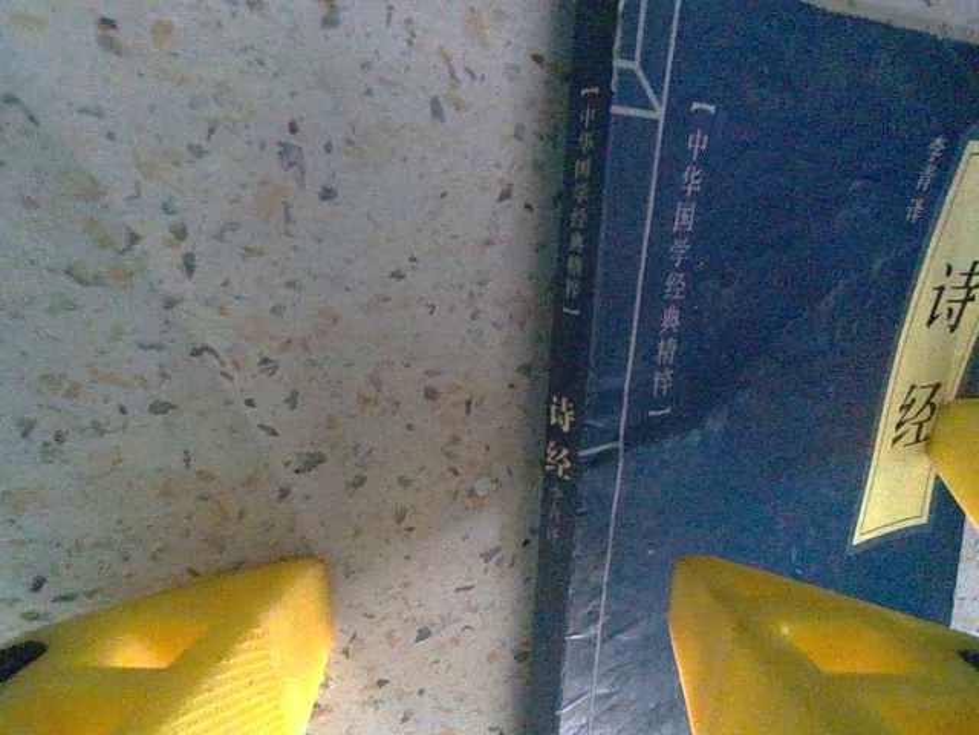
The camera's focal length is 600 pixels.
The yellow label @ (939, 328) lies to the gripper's right.
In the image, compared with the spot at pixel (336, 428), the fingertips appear lower.
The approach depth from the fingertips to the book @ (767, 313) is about 3.5 centimetres.
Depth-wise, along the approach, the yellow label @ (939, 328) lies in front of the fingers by 5.9 centimetres.
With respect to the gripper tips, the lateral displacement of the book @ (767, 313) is 4.9 centimetres to the right.
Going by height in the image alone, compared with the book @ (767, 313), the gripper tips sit lower.
